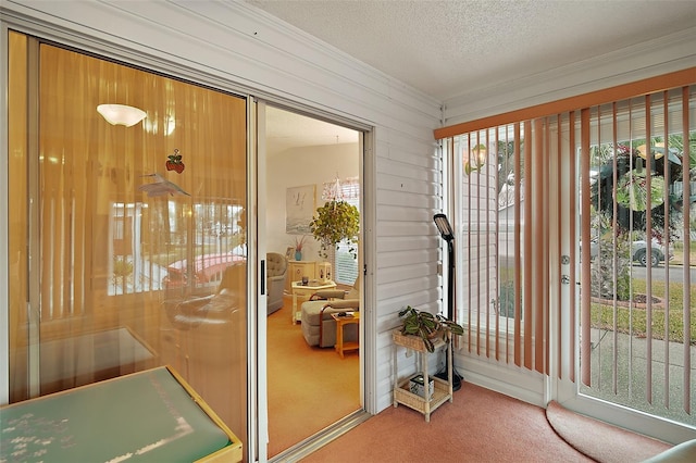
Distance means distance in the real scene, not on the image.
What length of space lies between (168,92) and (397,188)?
1737mm

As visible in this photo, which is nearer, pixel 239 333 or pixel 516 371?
pixel 239 333

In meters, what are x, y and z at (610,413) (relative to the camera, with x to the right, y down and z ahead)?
(1.84, 1.28, 2.31)

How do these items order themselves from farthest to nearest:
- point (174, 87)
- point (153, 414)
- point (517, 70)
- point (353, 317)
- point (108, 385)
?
point (353, 317)
point (517, 70)
point (174, 87)
point (108, 385)
point (153, 414)

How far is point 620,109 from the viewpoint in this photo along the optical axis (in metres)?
2.21

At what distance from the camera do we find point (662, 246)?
2068 millimetres

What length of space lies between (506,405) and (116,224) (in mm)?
2905

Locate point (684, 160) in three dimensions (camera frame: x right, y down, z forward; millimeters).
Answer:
(2034, -430, 1997)

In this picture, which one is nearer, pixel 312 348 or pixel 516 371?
pixel 516 371

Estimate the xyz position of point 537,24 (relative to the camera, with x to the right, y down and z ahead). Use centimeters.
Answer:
(113, -124, 197)

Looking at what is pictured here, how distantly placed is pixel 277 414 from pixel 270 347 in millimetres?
1503

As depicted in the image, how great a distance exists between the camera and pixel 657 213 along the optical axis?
210cm

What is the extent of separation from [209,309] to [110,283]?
0.48 meters

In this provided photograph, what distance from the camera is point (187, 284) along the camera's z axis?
1.68 m

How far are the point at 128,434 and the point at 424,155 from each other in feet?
9.06

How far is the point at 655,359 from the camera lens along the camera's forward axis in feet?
6.95

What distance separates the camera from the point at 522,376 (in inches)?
107

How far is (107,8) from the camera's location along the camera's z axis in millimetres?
1367

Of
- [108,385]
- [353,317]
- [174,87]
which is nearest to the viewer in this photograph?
[108,385]

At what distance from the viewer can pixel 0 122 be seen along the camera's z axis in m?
1.18

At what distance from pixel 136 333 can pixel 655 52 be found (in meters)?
3.41

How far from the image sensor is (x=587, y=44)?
7.13 ft

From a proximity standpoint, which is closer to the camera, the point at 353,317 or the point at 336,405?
the point at 336,405
